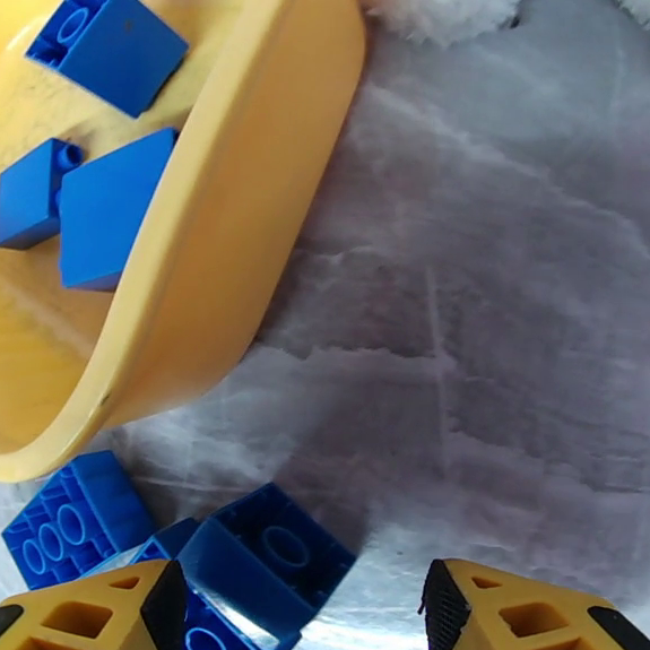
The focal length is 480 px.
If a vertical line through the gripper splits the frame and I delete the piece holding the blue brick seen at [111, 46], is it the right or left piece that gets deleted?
Left.
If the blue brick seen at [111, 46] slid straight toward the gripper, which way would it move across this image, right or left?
Right.
